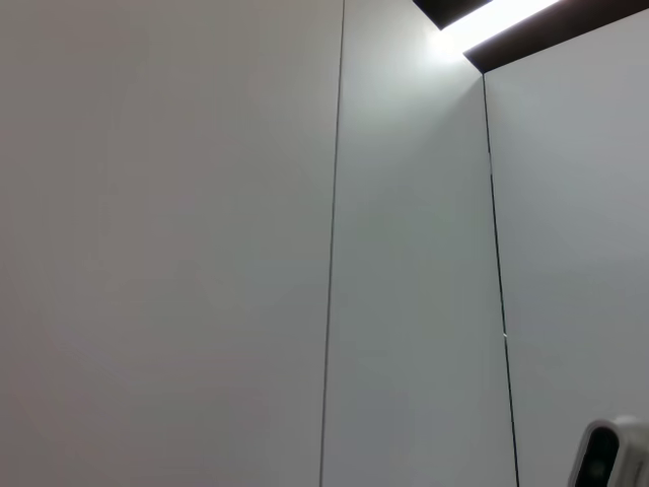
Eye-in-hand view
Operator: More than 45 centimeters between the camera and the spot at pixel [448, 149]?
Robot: Yes.
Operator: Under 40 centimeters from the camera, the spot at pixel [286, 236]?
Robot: No.
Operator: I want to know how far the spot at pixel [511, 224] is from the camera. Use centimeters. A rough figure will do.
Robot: 105 centimeters.
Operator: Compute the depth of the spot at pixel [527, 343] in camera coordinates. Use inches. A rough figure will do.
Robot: 38 inches.
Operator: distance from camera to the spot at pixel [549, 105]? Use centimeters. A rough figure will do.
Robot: 106 centimeters.
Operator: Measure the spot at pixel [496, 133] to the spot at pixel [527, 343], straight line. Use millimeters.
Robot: 390 millimeters.
